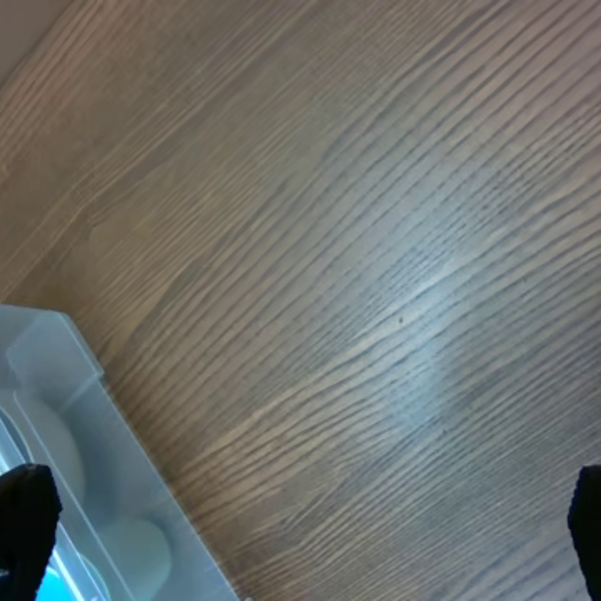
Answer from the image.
jaw tips to the container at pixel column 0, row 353 forward along the gripper's pointing direction ... 25.2 cm
the container left-right relation to gripper ... Left
